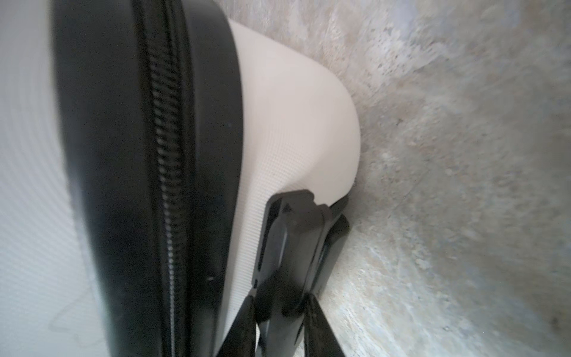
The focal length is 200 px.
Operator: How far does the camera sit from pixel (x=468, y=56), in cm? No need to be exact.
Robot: 8 cm
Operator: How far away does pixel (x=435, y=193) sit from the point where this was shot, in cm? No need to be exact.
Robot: 9 cm
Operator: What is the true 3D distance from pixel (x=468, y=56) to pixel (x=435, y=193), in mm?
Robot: 53 mm
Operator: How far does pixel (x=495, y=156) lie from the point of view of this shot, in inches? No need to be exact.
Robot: 3 in
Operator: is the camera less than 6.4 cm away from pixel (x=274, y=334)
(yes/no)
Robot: no
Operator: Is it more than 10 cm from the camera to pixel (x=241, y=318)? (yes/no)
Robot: no
